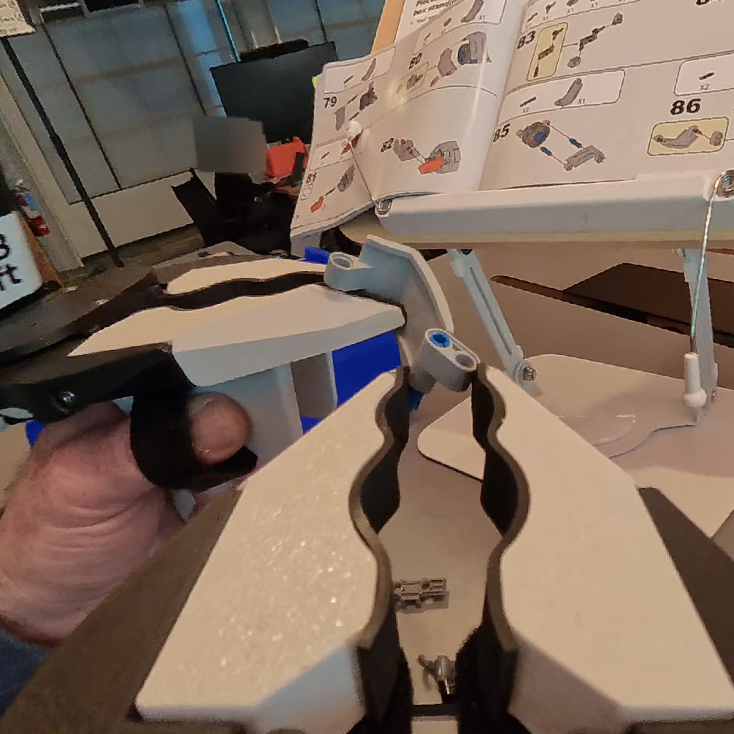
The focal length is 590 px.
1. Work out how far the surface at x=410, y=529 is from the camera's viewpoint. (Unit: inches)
14.4 inches
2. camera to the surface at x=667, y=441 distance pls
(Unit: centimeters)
36.2 centimeters
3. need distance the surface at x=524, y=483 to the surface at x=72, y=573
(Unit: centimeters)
21.1 centimeters
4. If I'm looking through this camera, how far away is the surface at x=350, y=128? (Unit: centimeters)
42.0 centimeters
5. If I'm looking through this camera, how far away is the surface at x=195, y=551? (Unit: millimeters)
83 millimeters
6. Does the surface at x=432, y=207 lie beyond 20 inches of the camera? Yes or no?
No
